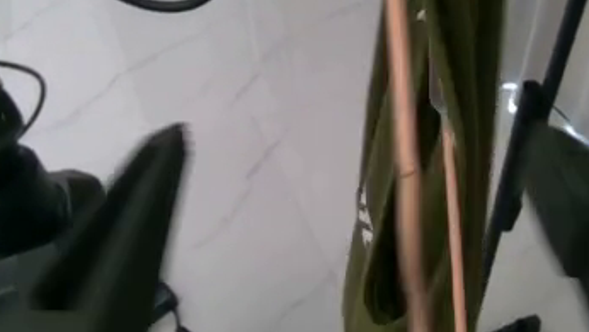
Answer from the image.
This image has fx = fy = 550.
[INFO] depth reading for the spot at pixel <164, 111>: 1.9 metres
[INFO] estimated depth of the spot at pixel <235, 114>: 1.9 metres
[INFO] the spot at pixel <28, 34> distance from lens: 2.4 metres
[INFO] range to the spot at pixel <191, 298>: 1.4 metres
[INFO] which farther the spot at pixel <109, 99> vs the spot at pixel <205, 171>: The spot at pixel <109, 99>
